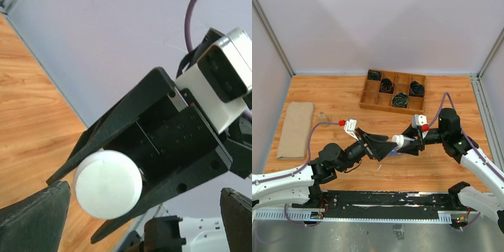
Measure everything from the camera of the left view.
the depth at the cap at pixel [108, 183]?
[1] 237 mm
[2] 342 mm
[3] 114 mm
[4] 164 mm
[4]
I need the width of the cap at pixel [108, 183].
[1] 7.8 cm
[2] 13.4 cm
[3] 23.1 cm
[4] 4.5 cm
[4]
